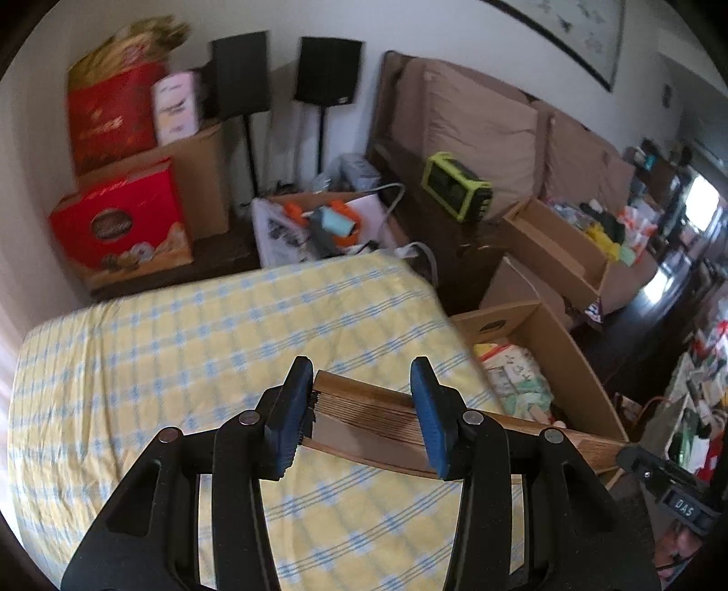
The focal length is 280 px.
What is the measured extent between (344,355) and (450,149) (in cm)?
70.9

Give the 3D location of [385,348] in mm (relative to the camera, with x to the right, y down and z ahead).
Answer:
(23, 53, 265)

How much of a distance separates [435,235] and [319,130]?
547mm

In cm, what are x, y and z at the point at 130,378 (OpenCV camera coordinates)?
(-22.6, 8.3, 19.6)

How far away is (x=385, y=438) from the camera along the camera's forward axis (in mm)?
111

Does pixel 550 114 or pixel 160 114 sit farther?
pixel 550 114

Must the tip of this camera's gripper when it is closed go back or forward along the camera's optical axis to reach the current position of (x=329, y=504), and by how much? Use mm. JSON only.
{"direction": "forward", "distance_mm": 30}

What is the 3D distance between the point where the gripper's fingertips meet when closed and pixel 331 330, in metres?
0.145

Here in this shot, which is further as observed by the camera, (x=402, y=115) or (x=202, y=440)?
(x=402, y=115)

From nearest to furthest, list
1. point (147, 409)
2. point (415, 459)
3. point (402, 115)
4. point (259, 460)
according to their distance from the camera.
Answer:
point (259, 460) < point (415, 459) < point (147, 409) < point (402, 115)

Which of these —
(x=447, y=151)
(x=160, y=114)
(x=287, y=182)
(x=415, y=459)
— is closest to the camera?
(x=415, y=459)

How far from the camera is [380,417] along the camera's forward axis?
11.1 cm

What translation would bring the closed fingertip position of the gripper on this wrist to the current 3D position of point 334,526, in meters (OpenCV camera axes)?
(-0.019, 0.132, 0.018)

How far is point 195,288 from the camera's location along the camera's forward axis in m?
0.284

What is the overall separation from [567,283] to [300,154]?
3.121 ft

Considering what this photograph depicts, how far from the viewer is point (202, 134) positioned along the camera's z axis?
1.509 feet

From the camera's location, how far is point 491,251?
0.448 meters

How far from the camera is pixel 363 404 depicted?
0.111m

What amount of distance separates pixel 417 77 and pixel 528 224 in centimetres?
61.1

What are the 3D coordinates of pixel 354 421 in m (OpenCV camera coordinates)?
(-0.003, 0.054, 0.110)

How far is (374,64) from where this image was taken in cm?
74.4

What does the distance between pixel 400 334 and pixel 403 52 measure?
100.7 centimetres

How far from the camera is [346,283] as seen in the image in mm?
317

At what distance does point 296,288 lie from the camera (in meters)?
0.304

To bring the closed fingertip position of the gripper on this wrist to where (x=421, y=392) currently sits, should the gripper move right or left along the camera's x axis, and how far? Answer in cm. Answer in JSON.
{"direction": "right", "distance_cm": 2.1}

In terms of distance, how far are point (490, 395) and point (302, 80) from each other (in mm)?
859
